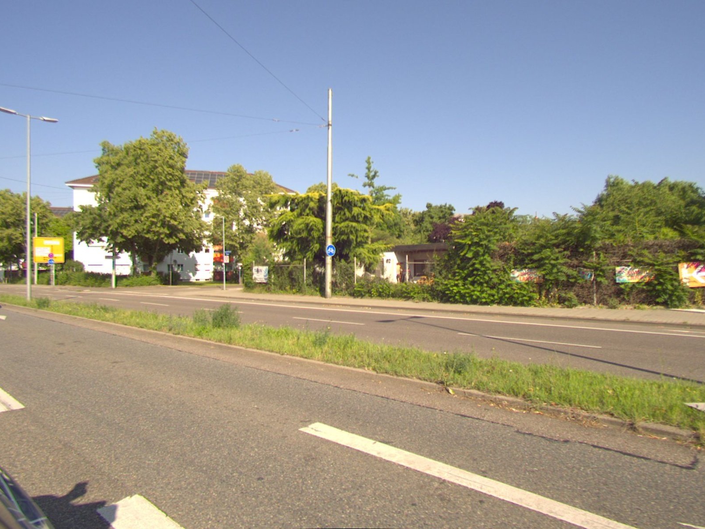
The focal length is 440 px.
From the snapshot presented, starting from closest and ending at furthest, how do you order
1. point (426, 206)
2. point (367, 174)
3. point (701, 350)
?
point (701, 350) < point (367, 174) < point (426, 206)

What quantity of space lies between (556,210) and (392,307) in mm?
7756

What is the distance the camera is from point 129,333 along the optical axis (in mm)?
10313

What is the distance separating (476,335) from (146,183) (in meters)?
42.0

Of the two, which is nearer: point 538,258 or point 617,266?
point 617,266

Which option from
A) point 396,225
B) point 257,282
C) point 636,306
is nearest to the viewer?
point 636,306

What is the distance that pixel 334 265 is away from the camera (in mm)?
23763

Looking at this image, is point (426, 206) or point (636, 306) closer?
point (636, 306)

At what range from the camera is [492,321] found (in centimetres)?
1296

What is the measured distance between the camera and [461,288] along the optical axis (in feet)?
60.9

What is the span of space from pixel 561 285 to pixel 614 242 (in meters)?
2.39

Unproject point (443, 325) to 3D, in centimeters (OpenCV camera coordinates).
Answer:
(239, 157, 1153)

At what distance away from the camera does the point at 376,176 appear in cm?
4217

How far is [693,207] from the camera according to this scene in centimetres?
3291

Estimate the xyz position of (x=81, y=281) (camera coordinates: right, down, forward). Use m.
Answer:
(-30.40, 1.89, 49.21)

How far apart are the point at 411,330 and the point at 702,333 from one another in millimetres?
6681

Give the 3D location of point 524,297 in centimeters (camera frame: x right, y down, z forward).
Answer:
(677, 128, 1734)

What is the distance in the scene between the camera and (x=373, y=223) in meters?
25.8

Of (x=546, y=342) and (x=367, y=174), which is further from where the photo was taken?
(x=367, y=174)

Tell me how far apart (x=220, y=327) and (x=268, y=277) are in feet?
58.7

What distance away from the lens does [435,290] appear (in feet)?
64.8

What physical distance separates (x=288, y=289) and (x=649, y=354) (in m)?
20.8

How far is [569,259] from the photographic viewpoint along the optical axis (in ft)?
54.4
